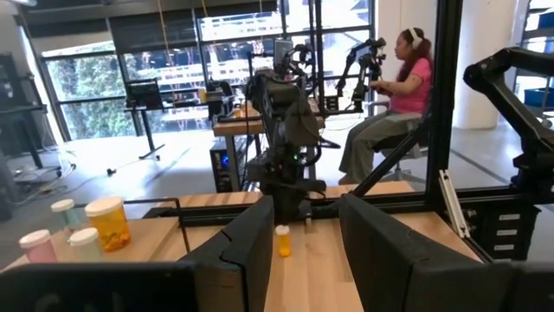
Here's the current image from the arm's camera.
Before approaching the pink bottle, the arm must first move 287 mm to the left and 142 mm down.
